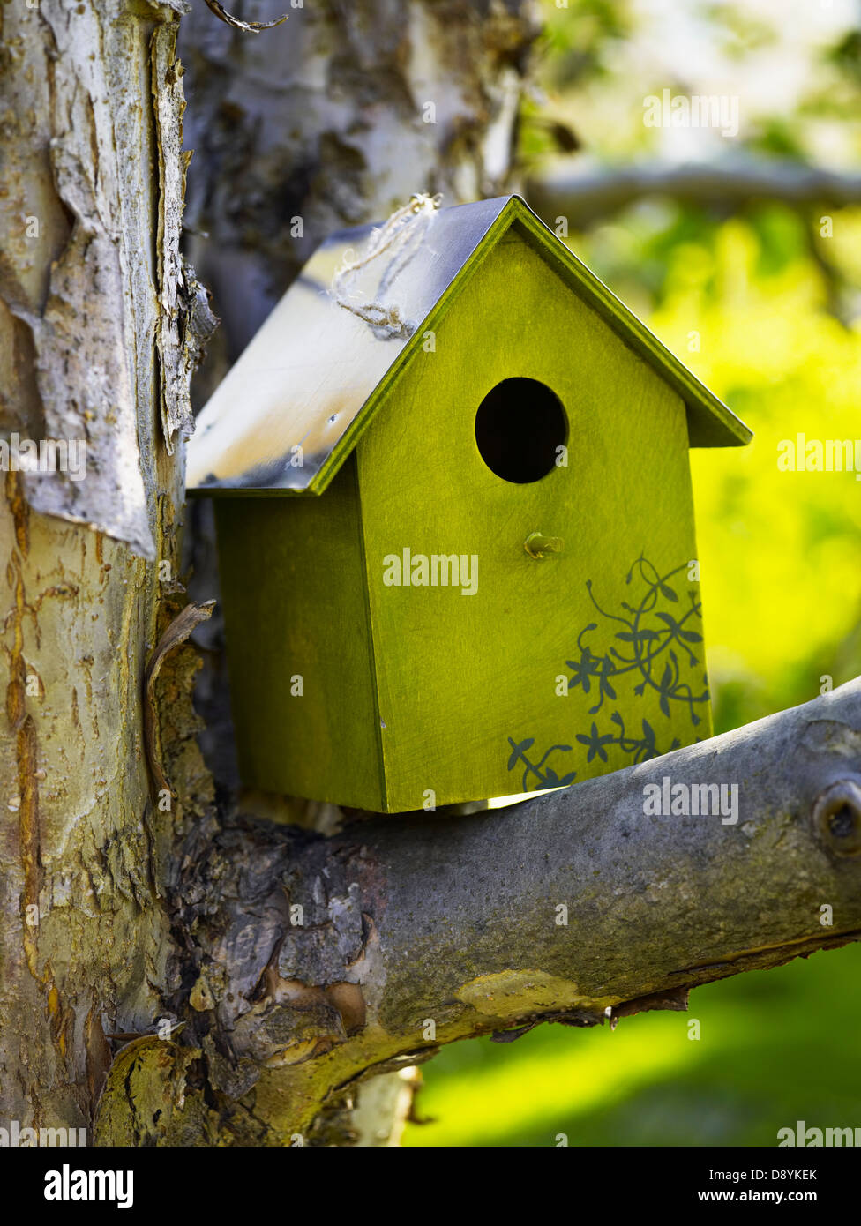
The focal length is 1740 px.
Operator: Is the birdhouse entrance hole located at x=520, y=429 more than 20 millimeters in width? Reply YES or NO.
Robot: YES
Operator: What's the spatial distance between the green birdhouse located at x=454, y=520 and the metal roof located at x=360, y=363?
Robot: 57 millimeters
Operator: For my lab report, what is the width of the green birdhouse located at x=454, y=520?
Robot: 152 millimeters
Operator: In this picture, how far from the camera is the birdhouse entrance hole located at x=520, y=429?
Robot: 621 millimeters
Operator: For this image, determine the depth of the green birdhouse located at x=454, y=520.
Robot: 545 millimeters
